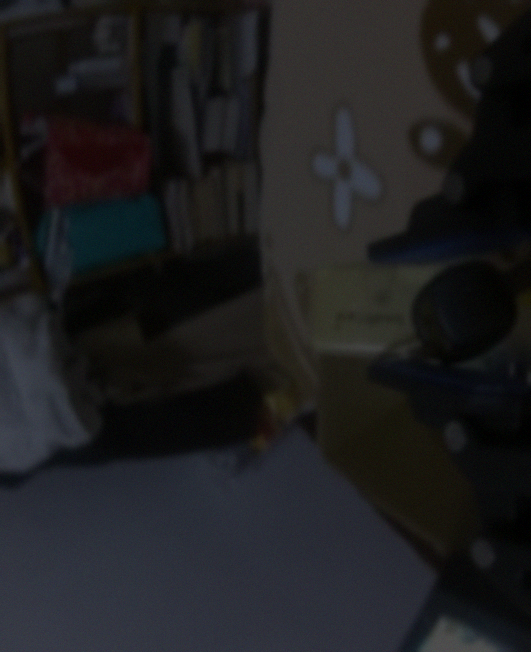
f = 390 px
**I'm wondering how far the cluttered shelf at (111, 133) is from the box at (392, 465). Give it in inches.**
32.5 inches

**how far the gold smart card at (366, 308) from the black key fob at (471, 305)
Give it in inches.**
1.3 inches

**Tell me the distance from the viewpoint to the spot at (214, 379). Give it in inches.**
41.3 inches

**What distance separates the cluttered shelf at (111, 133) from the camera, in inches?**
29.0 inches

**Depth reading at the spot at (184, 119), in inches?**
34.6 inches

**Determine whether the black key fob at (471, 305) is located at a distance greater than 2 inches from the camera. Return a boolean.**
true

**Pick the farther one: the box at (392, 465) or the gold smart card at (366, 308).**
the box

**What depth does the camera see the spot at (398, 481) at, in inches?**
9.3 inches

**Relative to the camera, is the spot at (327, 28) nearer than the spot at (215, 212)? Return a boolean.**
true

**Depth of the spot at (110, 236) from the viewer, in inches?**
33.5 inches

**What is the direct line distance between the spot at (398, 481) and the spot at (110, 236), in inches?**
32.3 inches

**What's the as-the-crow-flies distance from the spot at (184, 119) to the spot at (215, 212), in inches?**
10.3 inches

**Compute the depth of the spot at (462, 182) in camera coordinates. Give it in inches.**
2.8 inches

